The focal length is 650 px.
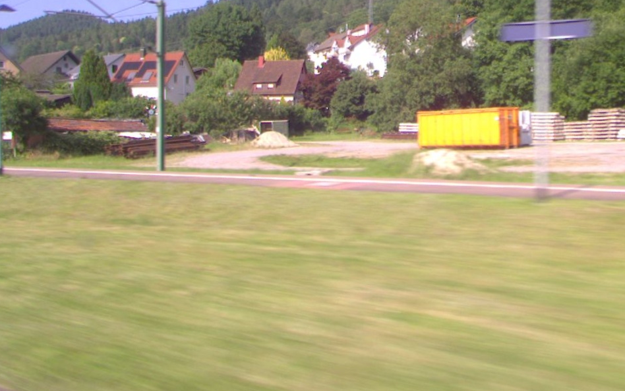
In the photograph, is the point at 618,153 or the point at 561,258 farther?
the point at 618,153

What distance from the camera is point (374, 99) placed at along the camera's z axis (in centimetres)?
7604

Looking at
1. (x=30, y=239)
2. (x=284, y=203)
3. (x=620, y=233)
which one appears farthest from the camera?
(x=284, y=203)

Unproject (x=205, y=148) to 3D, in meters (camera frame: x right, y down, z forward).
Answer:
(-8.06, -3.57, 51.73)

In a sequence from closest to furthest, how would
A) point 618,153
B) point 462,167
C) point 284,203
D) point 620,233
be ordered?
point 620,233, point 284,203, point 462,167, point 618,153

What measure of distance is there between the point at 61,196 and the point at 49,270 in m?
8.86

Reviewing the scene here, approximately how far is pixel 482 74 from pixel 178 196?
64642 mm

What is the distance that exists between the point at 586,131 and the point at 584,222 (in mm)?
49942

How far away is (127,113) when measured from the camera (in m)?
71.6

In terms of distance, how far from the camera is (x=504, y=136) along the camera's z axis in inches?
1561

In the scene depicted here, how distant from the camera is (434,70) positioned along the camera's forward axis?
2980 inches

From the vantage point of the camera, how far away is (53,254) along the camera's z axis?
942cm

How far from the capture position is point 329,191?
1320cm

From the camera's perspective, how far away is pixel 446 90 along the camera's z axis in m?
74.8

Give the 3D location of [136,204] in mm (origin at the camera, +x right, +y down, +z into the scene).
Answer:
(-3716, 164, 14751)

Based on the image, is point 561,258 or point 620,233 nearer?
point 561,258

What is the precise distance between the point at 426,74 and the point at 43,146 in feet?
141

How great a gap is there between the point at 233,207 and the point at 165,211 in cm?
153

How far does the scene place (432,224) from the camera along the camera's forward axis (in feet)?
34.9

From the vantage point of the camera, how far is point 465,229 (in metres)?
10.3

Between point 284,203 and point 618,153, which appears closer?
point 284,203

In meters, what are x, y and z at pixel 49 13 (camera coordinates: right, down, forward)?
(-9.38, -6.37, 24.68)

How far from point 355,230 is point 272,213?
2136 millimetres
